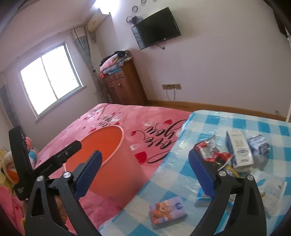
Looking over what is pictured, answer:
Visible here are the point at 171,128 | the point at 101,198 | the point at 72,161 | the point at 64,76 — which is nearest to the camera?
the point at 72,161

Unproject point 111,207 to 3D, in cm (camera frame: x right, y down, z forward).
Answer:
(-13.5, 33.3, 31.5)

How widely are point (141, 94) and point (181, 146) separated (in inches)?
75.17

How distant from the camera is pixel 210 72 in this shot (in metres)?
1.12

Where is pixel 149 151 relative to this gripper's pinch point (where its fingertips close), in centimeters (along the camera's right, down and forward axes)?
(1.1, 11.2, 40.2)

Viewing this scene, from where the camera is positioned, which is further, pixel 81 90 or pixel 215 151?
pixel 81 90

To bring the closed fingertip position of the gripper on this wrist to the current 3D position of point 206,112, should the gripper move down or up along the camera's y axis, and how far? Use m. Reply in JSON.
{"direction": "up", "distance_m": 0.070}

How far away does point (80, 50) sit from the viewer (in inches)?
76.18

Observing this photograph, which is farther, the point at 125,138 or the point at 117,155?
the point at 125,138

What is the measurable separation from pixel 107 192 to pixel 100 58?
9.920 ft

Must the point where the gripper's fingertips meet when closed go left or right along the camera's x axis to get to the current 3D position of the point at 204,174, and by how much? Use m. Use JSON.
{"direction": "right", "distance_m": 0.046}

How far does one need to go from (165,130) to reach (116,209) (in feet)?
1.51

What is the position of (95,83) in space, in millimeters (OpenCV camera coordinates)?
(-1271, -934, 2471)

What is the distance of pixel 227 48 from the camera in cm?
78.0

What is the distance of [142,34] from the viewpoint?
128.5 cm

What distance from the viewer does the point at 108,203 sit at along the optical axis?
334 millimetres

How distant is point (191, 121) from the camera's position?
1.396 feet

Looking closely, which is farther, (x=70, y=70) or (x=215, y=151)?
(x=70, y=70)

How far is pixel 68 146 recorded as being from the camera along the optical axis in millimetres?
153

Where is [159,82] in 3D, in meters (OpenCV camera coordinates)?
(0.202, -0.644, 1.804)

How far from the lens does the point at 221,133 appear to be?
0.32 meters

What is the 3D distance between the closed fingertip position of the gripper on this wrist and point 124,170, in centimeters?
16.1

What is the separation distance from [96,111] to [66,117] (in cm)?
138.3

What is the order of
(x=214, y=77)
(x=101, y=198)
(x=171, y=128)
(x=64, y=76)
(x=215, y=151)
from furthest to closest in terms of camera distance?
(x=64, y=76) > (x=214, y=77) > (x=171, y=128) > (x=101, y=198) > (x=215, y=151)

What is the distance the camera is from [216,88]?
1.19m

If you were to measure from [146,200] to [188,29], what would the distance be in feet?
5.05

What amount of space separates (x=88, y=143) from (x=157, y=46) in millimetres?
1586
